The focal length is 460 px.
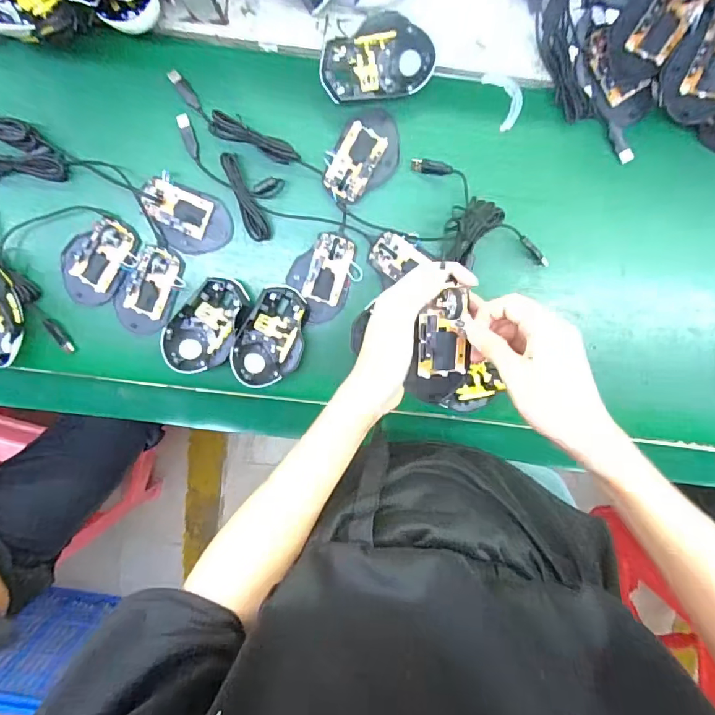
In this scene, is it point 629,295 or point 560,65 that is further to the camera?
point 629,295

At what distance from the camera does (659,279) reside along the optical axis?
56.7cm

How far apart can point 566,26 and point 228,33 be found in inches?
14.47

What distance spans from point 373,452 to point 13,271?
47.7 centimetres

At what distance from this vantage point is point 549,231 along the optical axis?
556mm

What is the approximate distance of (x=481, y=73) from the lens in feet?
1.711

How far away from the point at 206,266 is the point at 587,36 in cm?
49.7

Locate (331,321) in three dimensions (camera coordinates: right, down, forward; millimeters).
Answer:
(-32, -45, 568)

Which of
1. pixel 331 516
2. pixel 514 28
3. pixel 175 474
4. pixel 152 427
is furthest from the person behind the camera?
pixel 175 474

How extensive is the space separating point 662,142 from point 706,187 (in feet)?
0.252

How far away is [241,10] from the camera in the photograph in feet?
1.636

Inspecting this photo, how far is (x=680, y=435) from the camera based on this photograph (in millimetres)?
606

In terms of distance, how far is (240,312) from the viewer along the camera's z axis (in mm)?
534

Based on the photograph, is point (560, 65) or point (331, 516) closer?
point (331, 516)

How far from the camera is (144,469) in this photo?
3.916ft

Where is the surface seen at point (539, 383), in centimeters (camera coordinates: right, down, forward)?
(13.3, 1.9, 33.8)

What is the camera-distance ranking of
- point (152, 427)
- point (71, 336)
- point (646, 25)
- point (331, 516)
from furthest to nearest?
point (152, 427), point (71, 336), point (646, 25), point (331, 516)

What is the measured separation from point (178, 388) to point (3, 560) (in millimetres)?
516

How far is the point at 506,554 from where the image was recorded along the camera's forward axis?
14.12 inches

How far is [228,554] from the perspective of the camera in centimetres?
35.6

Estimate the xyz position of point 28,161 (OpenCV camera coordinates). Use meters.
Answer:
(-0.370, -0.221, 0.518)

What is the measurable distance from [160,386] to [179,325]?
3.36 inches
